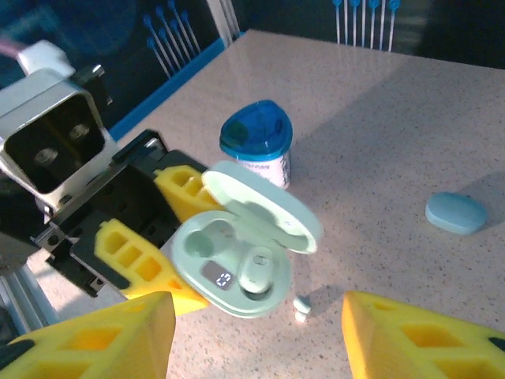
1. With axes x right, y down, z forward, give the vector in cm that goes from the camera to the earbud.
0.1, 3.7, 13.6
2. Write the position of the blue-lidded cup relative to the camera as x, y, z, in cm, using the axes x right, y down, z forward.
0.4, -7.6, 40.4
